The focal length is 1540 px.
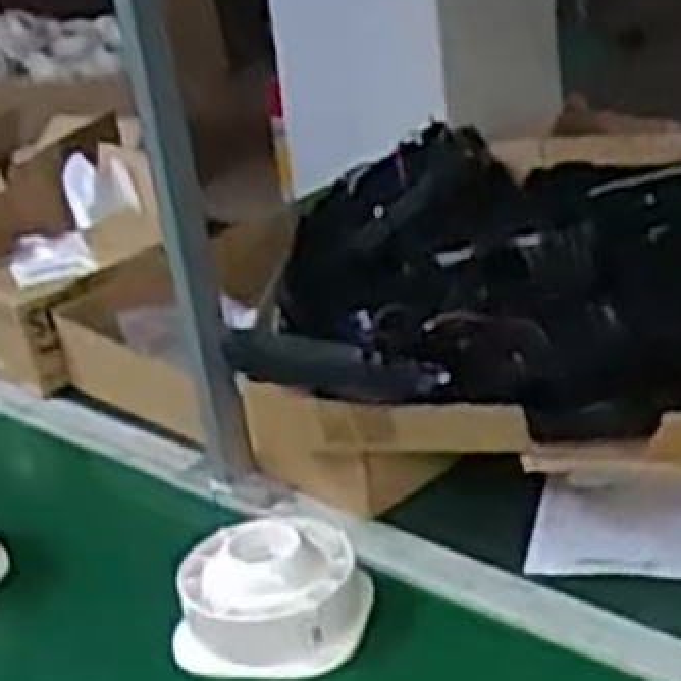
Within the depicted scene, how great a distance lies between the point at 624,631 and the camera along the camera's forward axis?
3.408 ft

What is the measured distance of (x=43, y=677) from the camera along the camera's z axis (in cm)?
115.5

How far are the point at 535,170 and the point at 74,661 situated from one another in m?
0.61

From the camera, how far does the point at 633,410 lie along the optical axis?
3.862 ft

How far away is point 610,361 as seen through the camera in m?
1.16

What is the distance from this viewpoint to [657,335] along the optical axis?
3.789ft

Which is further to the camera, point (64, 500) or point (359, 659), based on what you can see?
point (64, 500)

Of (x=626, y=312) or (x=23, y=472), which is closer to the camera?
(x=626, y=312)

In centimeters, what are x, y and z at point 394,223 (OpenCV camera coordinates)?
(4.6, -9.8, 129.4)

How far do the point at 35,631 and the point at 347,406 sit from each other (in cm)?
29.6

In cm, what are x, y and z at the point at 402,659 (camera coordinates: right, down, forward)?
(4.3, 22.0, 104.9)

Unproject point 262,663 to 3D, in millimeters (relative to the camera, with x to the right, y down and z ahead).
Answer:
(-54, 224, 1062)

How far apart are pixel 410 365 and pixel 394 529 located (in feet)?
0.50

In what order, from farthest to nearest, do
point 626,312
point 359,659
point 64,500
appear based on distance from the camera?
point 64,500 → point 626,312 → point 359,659

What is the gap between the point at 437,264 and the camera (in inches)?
49.84

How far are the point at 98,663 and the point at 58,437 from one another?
30.2 cm

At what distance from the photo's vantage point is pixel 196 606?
1082 millimetres

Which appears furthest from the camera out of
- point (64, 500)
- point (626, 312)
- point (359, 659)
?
point (64, 500)

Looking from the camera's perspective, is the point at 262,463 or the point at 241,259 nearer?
the point at 262,463

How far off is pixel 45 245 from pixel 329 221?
292 mm

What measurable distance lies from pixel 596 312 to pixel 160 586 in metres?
0.38

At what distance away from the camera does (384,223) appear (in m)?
1.29

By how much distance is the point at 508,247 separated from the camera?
4.098 feet
